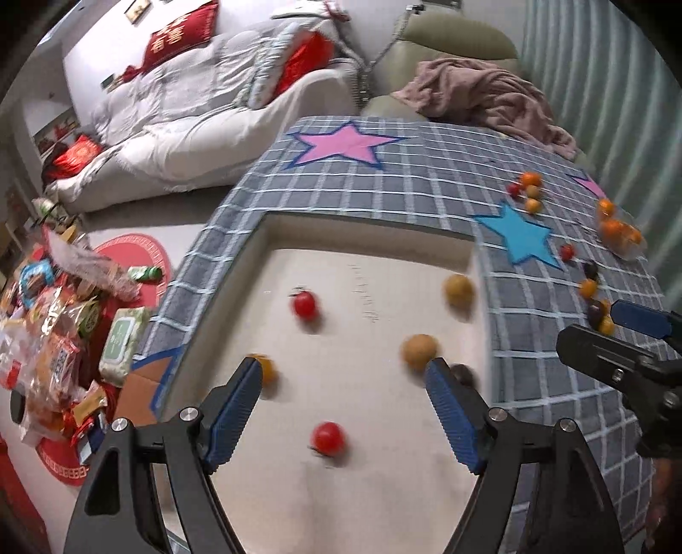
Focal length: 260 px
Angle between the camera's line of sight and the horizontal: 51°
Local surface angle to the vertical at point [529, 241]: 90°
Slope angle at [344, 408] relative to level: 1°
